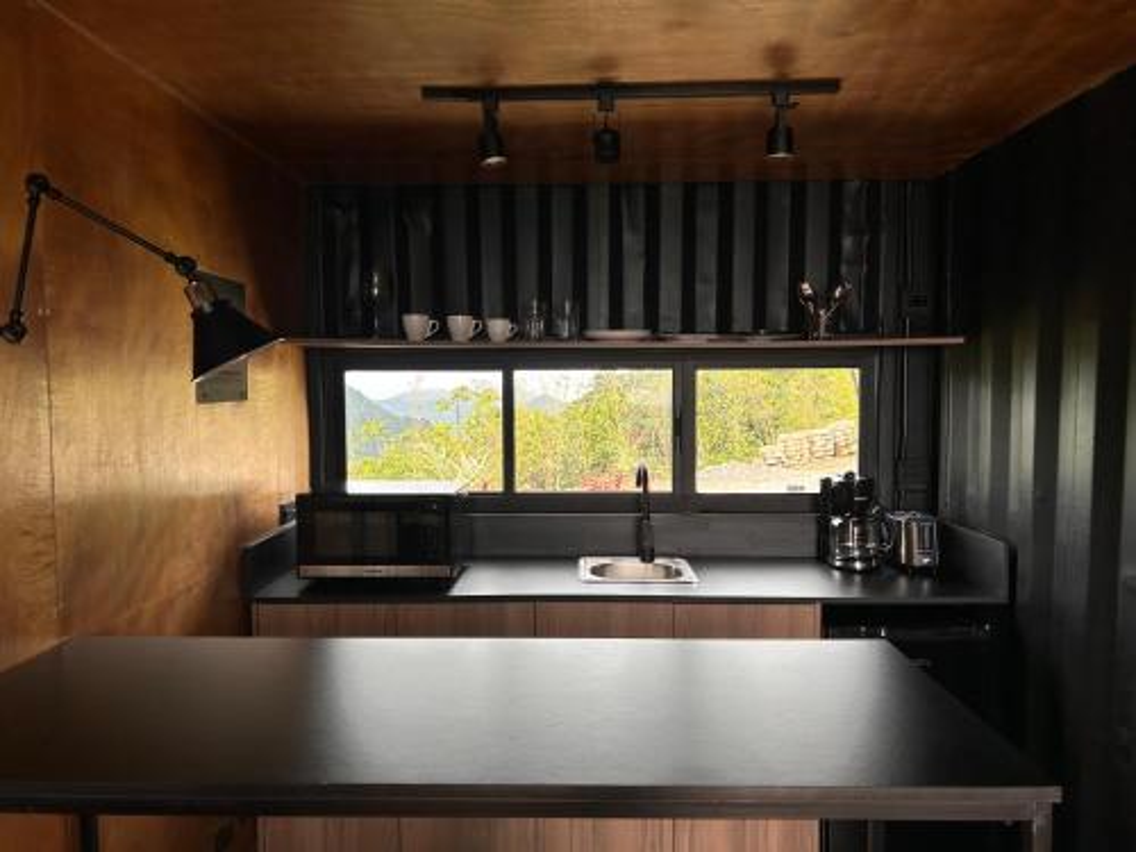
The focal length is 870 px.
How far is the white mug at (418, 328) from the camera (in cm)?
342.6
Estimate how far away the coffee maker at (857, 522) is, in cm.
343.0
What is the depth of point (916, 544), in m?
3.295
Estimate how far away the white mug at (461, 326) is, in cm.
342.6
